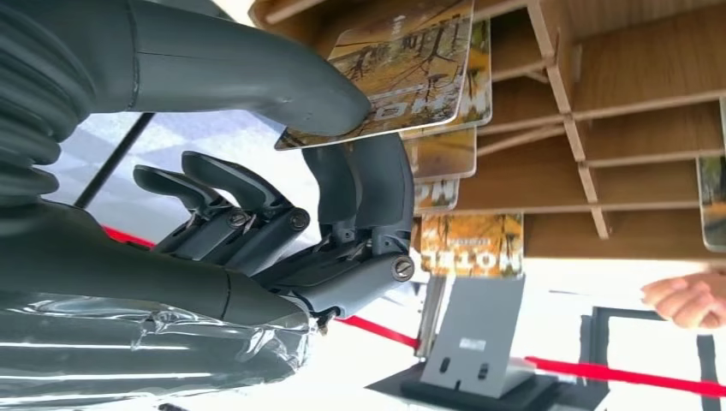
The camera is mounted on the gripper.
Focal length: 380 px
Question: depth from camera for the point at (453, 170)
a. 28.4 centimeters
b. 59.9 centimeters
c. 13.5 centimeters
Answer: c

